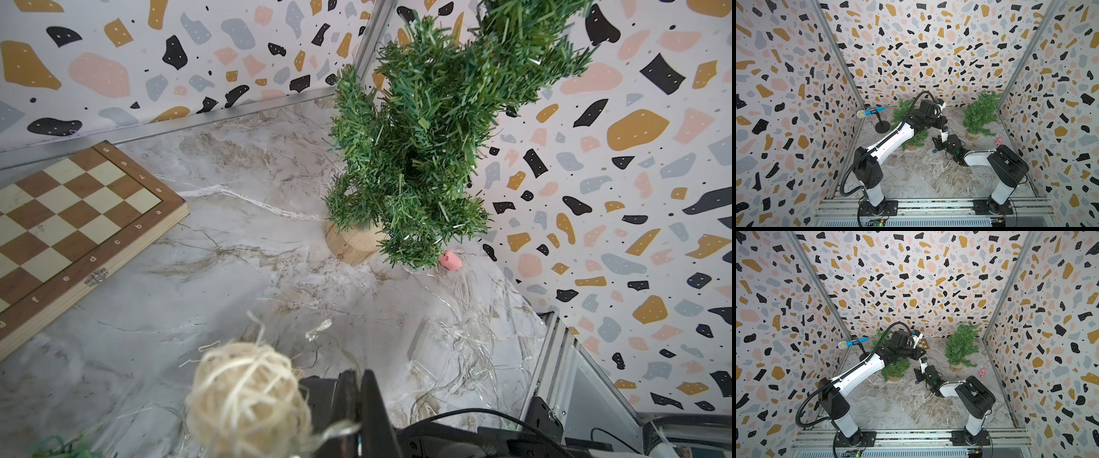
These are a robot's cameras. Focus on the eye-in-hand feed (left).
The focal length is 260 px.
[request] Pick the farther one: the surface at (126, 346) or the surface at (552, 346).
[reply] The surface at (552, 346)
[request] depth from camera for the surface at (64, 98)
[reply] Approximately 320 mm
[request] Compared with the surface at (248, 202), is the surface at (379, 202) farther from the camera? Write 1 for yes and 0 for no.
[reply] 0
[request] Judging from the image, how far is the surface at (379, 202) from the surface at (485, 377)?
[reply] Approximately 392 mm
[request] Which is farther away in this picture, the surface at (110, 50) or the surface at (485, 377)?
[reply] The surface at (485, 377)
